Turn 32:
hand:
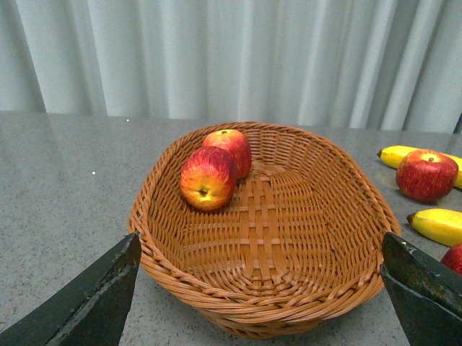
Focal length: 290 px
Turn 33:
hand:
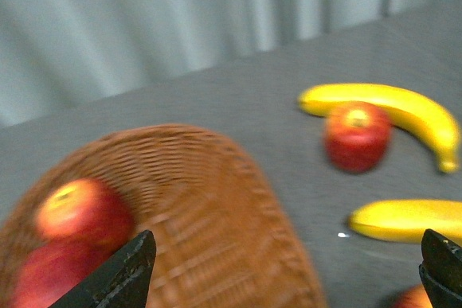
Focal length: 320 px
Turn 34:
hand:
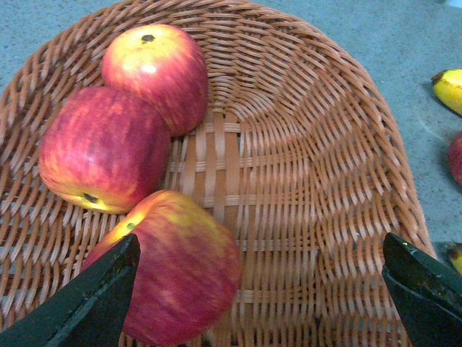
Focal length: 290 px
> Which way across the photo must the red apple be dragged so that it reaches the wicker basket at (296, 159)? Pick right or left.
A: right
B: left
A
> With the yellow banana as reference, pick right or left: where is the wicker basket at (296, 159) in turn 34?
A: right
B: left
B
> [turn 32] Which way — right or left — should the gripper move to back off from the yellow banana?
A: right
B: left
B
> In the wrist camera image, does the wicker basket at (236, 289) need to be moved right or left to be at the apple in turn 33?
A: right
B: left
A
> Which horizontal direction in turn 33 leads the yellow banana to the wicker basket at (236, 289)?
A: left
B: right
A
